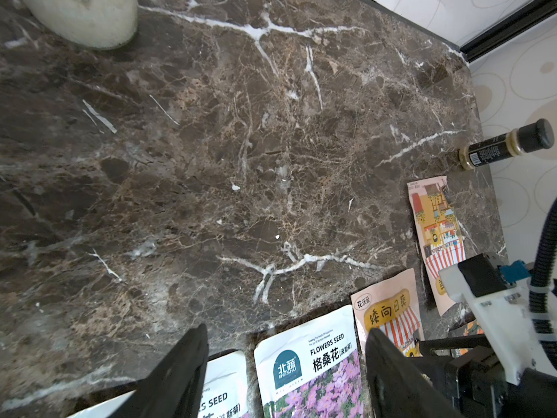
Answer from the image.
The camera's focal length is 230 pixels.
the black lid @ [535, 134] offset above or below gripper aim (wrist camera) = 1.1 in up.
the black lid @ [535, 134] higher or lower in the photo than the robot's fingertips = Higher.
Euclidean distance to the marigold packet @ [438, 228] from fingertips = 13.4 in.
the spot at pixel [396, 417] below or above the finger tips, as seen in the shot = Below.
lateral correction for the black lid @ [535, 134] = 13.9 in right.
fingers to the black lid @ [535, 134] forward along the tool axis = 10.7 in.
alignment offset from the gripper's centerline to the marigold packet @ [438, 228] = 9.1 in right, 3.7 in down.
